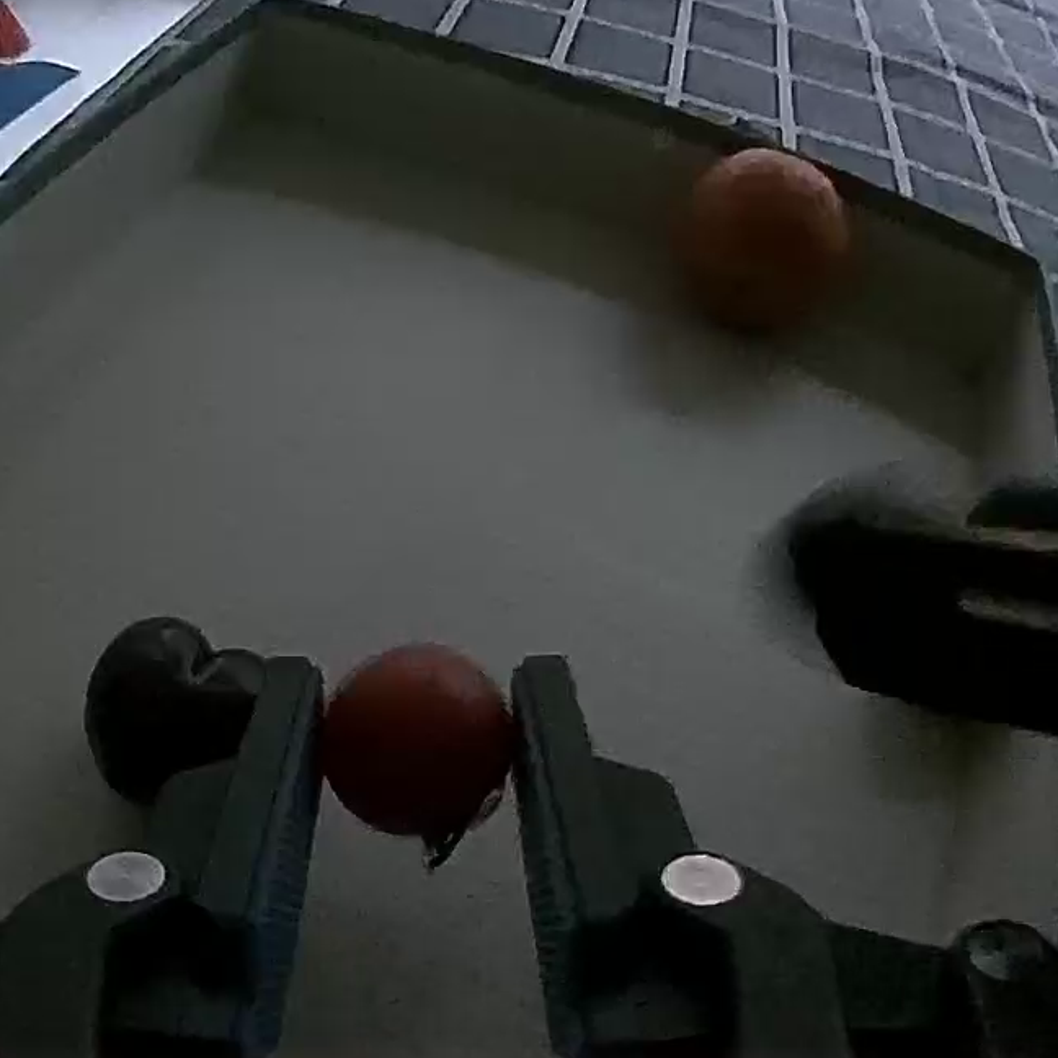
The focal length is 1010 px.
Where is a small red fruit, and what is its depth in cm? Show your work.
Pixel: (417, 738)
Endpoints: (348, 675), (489, 811)
Size in the image = sqrt((489 - 348)^2 + (811 - 675)^2) = 196 px
True size: about 2.3 cm
Depth = focal length * true size / size in the image = 1010 * 2.3 / 196 = 11.9 cm
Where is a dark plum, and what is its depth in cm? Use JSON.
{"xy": [155, 702], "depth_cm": 12.6}
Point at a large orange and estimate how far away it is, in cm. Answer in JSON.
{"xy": [766, 234], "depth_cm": 20.4}
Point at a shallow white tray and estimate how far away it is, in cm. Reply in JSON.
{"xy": [342, 97], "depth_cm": 24.5}
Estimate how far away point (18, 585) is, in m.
0.159
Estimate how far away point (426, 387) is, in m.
0.200
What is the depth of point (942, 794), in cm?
15.0
